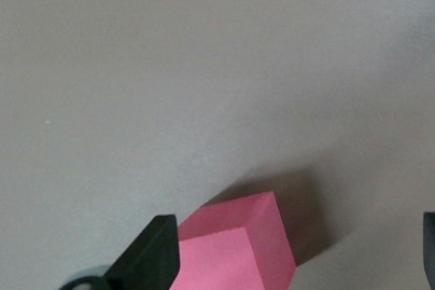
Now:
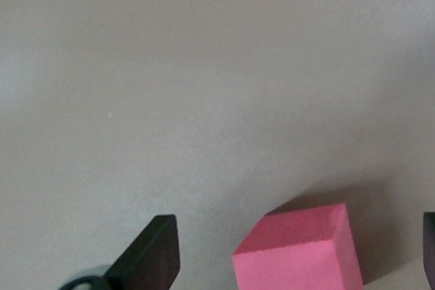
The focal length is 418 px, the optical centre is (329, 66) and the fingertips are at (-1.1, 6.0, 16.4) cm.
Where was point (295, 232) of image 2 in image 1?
[219, 222]
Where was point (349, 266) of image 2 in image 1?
[272, 251]
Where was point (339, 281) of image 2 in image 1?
[254, 265]
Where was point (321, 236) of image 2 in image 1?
[238, 225]
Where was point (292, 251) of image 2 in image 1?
[211, 240]
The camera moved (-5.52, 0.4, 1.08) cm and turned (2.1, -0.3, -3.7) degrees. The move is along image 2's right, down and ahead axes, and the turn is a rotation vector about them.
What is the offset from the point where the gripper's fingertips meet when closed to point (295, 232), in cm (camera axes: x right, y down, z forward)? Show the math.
In image 1: (219, 222)
Lens distortion: small
Without the rotation = (219, 222) rotated by (-2.1, 0.3, 3.7) degrees = (209, 232)
Disparity in x = 209 - 295 = -86 px
Pixels from centre = 209 - 329 = -120 px
Depth = (focal length * move right - pixels from centre * move ahead) / disparity = (418 * (-5.52) - (-120) * 1.08) / (-86) = (-2307.36 - (-129.6)) / (-86) = -2177.76 / (-86) = 25.3 cm
Right of the camera = (x - centre x) * depth / focal length = (295 - 329) * 25.3 / 418 = -2.1 cm
Down from the camera = (y - centre y) * depth / focal length = (232 - 66) * 25.3 / 418 = 10.0 cm
From the fingertips = (right, down, depth) - fingertips = (-2.1, 10.0, 25.3) - (-1.1, 6.0, 16.4) = (-1.0, 4.0, 8.9) cm
Between the fingers? no
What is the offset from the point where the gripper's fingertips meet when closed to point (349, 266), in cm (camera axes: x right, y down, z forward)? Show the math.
In image 1: (272, 251)
Lens distortion: small
Without the rotation = (272, 251) rotated by (-2.1, 0.3, 3.7) degrees = (261, 265)
Disparity in x = 261 - 349 = -88 px
Pixels from centre = 261 - 329 = -68 px
Depth = (focal length * move right - pixels from centre * move ahead) / disparity = (418 * (-5.52) - (-68) * 1.08) / (-88) = (-2307.36 - (-73.44)) / (-88) = -2233.92 / (-88) = 25.4 cm
Right of the camera = (x - centre x) * depth / focal length = (349 - 329) * 25.4 / 418 = 1.2 cm
Down from the camera = (y - centre y) * depth / focal length = (266 - 66) * 25.4 / 418 = 12.2 cm
From the fingertips = (right, down, depth) - fingertips = (1.2, 12.2, 25.4) - (-1.1, 6.0, 16.4) = (2.3, 6.2, 9.0) cm
Between the fingers? no
